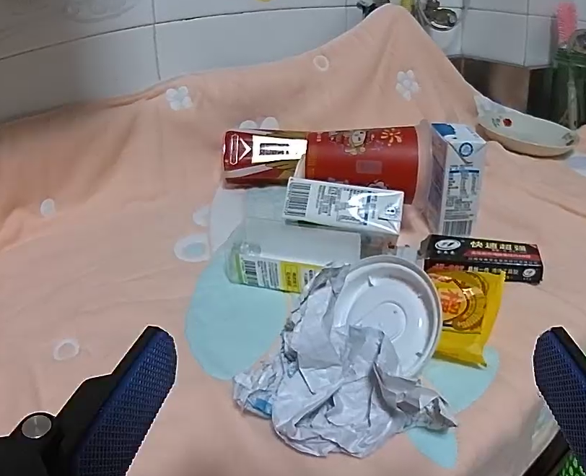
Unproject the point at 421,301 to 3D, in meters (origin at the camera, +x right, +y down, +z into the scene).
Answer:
(0.087, 0.044, 0.293)

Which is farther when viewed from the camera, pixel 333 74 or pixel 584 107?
pixel 584 107

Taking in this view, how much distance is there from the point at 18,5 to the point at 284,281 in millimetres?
459

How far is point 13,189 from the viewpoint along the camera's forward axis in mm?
477

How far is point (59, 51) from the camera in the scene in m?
0.471

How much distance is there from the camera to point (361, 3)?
680mm

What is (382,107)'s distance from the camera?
660 mm

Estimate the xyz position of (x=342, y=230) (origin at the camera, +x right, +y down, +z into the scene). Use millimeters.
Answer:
(44, -7, 392)

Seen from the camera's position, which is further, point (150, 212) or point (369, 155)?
point (150, 212)

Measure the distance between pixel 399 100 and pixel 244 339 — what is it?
1.561 feet

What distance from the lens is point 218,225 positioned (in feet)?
1.651

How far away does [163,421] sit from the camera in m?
0.270

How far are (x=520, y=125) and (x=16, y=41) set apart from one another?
81.8 centimetres

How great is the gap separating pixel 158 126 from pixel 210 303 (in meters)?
0.280

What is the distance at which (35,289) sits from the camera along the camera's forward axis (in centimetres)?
40.4

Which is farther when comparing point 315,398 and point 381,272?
point 381,272

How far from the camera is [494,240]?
16.88 inches
